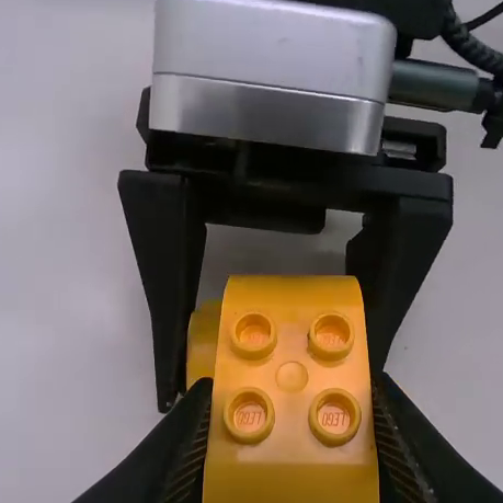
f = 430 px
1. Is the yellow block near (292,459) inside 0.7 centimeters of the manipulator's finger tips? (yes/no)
no
